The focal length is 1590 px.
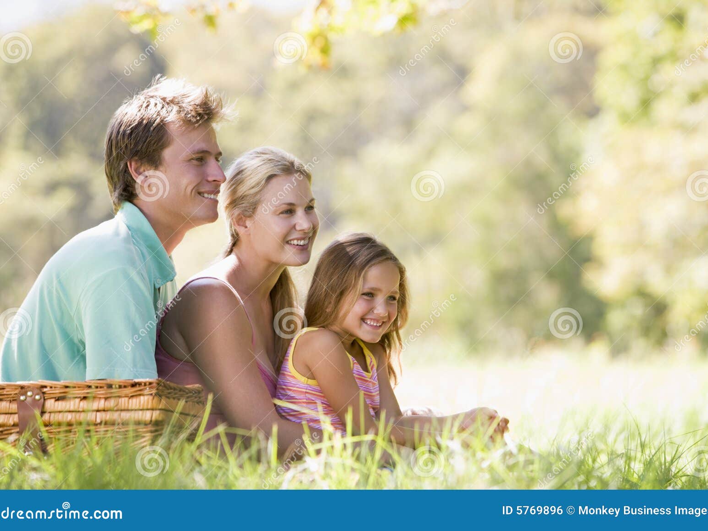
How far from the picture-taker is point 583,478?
177 inches

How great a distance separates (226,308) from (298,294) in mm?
1258

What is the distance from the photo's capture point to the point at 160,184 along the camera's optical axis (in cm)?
567

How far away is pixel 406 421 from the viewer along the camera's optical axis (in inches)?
226

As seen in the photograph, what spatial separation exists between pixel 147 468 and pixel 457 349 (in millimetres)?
19243

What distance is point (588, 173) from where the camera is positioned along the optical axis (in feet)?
72.9

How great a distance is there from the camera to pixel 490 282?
29.6 m

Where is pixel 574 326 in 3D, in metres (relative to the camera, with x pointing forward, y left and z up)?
(27.49, -3.82, -1.07)

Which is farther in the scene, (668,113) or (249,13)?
(249,13)

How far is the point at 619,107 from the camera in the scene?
22.7m

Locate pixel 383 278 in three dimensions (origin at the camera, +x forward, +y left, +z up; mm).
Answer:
(5843, -108, -49)

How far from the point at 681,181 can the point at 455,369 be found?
411cm

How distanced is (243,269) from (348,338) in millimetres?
470

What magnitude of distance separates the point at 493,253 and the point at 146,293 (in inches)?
977

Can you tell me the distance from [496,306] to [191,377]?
24515 millimetres

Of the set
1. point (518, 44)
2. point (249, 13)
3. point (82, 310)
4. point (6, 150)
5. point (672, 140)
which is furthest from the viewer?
point (249, 13)

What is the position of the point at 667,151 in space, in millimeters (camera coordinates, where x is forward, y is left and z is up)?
(18675, -3691, 1340)

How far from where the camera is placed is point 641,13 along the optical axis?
2061cm

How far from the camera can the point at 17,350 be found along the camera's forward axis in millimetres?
5148

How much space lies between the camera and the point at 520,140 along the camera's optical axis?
29490 mm
